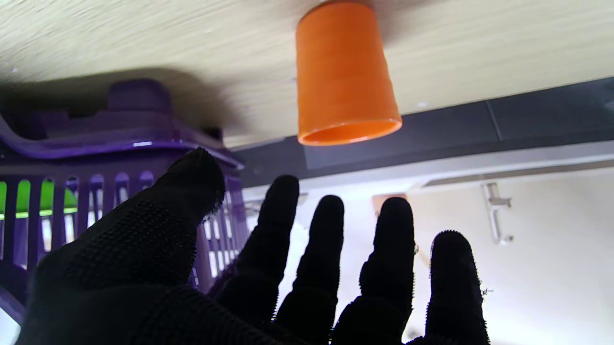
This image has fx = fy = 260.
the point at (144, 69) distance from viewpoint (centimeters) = 21.4
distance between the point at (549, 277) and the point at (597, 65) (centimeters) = 33.0
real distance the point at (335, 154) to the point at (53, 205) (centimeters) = 47.1
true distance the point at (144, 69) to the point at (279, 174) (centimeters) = 44.7
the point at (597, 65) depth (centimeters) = 31.8
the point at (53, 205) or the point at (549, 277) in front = point at (53, 205)
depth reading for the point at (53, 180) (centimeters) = 21.1
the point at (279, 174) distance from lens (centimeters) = 64.6
